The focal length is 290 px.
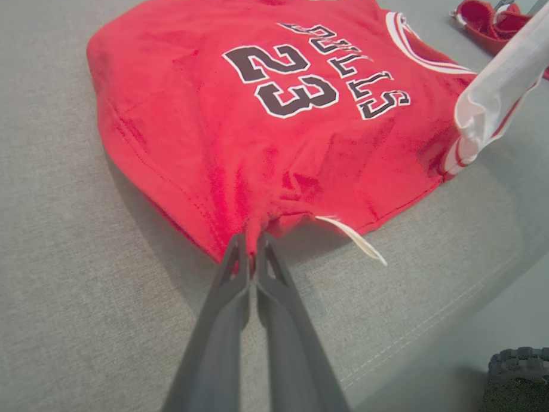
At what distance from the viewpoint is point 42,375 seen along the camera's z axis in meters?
0.13

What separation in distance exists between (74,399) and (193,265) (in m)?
0.08

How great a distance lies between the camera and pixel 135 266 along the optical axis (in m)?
0.16

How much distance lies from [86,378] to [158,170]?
0.11 meters

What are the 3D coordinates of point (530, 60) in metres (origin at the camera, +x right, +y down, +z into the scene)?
(0.169, -0.096, 0.196)

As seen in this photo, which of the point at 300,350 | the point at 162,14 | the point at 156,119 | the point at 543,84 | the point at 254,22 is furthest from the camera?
the point at 543,84

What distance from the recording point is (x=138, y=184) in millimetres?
158

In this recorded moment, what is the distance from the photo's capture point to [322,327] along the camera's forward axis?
0.612 feet

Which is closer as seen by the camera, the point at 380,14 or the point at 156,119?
the point at 156,119

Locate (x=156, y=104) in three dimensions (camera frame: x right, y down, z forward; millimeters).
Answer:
(-73, -63, 178)

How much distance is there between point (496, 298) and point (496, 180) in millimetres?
113

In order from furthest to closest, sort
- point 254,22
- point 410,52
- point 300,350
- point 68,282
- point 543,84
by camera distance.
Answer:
point 543,84
point 410,52
point 254,22
point 68,282
point 300,350

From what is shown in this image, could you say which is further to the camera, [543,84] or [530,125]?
[543,84]

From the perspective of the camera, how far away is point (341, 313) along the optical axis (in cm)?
19.4

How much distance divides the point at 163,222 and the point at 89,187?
5.1 cm

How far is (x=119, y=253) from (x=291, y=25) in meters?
0.28

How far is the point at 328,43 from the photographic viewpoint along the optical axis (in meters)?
0.30

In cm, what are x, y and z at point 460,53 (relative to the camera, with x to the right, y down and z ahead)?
(25.0, -20.5, 40.2)

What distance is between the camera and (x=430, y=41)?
0.40 m

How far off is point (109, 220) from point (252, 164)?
0.09 meters

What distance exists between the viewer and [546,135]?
1.201ft

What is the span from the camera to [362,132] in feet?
0.77

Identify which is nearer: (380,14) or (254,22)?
(254,22)
